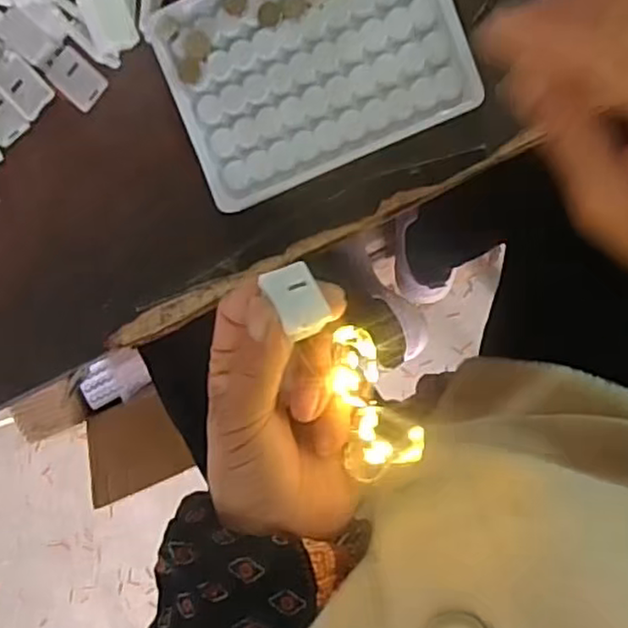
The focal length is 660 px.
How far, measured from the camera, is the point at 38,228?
36.1 cm

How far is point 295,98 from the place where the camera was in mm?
311

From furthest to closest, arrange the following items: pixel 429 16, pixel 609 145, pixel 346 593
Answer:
1. pixel 429 16
2. pixel 346 593
3. pixel 609 145

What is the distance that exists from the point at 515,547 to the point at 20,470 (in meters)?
1.095

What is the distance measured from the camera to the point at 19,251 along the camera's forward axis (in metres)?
0.363

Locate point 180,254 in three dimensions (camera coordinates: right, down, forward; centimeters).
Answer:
(-6.9, -3.0, 35.2)

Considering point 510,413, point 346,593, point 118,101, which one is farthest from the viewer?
point 510,413

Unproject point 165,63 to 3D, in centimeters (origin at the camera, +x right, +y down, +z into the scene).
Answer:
(-6.8, -11.4, 31.9)

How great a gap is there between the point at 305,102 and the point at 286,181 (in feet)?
0.117

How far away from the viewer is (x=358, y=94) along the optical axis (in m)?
0.308

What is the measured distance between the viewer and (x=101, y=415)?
92.2 centimetres

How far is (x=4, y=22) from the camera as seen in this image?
338mm

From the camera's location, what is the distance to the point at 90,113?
349mm

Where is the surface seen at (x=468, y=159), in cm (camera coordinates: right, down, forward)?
(7.4, -7.3, 32.2)

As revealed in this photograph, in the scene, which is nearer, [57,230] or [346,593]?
[346,593]

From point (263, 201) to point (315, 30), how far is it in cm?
7.9

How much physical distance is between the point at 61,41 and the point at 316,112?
134 mm

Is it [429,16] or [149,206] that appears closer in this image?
[429,16]

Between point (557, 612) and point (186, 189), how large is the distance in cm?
25.9

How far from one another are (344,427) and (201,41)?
0.188 m

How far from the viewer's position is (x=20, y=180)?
35.9 cm

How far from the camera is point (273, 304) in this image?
9.71 inches
